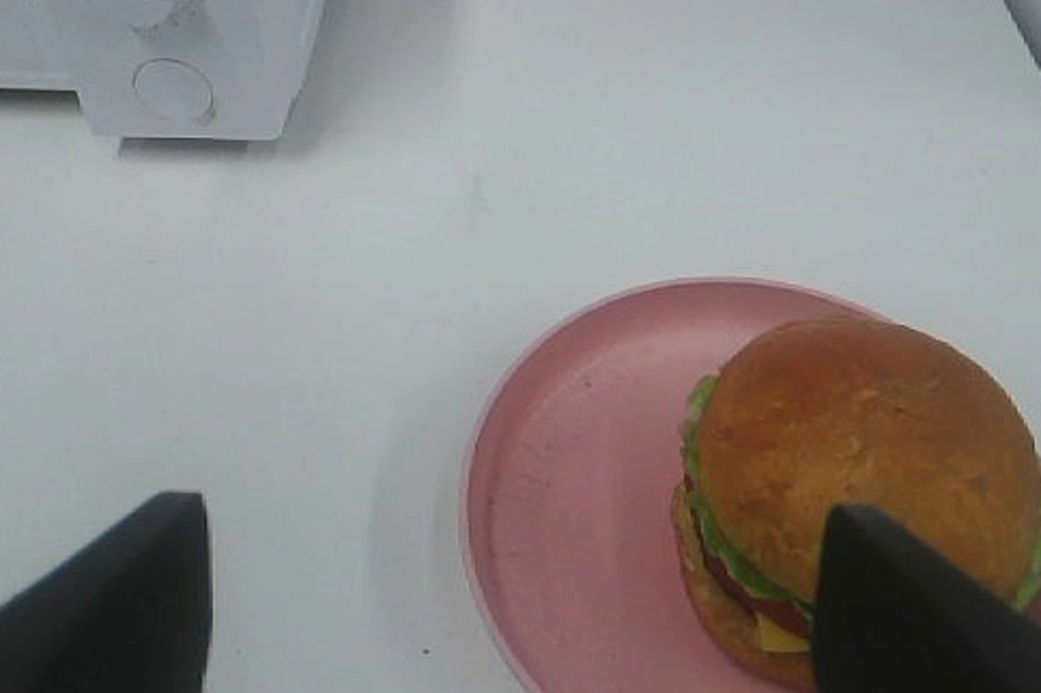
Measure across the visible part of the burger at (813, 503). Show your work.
Real size ≈ 10.9 cm
Opposite edges: (679, 551), (1026, 428)
Size in pixels = sqrt((1026 - 679)^2 + (551 - 428)^2) = 368 px
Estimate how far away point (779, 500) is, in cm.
29.0
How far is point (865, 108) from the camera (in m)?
0.567
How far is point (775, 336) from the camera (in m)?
0.331
